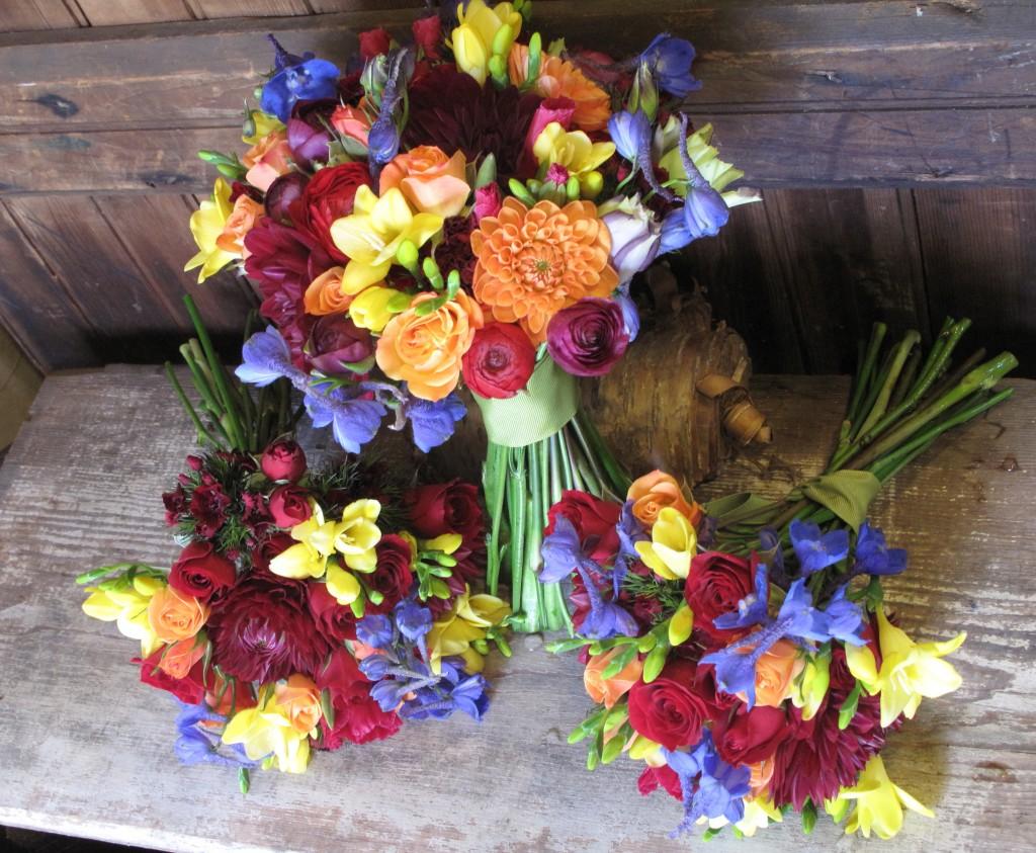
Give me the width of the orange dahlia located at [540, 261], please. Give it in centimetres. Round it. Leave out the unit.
8
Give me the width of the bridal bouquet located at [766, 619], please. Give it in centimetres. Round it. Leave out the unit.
24
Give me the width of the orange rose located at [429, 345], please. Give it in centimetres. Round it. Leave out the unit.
6
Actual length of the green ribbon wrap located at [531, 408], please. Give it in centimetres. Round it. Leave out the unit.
6
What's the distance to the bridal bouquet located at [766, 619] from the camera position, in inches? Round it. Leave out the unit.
39
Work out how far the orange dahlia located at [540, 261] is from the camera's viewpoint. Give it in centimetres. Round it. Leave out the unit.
96
